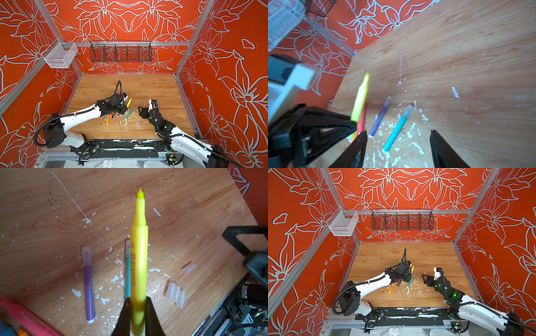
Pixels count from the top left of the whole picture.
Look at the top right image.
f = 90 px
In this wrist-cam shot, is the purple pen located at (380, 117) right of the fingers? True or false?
False

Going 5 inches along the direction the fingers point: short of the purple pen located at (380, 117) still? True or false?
True

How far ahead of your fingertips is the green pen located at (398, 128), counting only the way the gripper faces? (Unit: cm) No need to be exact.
Approximately 11 centimetres

